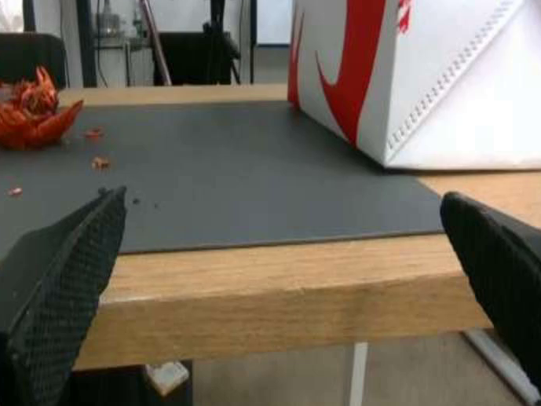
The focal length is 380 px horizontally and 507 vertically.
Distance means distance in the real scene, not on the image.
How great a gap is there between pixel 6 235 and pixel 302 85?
30.4cm

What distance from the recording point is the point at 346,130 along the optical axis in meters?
0.295

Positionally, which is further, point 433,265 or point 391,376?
point 391,376

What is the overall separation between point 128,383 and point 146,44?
163.4 cm

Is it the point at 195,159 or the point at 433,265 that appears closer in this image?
the point at 433,265

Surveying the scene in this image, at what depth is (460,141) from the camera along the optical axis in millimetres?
239

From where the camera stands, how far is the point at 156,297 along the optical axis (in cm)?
12.9

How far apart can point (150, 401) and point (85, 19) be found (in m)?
0.971

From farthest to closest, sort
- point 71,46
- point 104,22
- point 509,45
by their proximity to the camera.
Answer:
point 104,22 > point 71,46 > point 509,45

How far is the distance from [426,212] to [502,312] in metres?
0.097

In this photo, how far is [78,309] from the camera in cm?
8.8

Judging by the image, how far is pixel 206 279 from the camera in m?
0.138

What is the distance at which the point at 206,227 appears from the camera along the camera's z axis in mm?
174

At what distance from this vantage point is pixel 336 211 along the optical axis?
0.190 metres

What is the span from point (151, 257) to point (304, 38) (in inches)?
11.23

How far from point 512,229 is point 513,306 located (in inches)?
0.55

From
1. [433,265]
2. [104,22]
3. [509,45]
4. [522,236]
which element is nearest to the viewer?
[522,236]

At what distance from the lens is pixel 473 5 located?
0.734 feet

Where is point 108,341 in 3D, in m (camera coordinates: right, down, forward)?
(-0.056, 0.036, 0.129)

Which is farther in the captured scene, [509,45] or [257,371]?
[257,371]

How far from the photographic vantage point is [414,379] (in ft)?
4.312

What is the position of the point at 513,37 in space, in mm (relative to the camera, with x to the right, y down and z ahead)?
(145, -74, 231)

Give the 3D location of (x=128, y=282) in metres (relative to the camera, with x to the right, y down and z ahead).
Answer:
(-0.051, 0.022, 0.135)
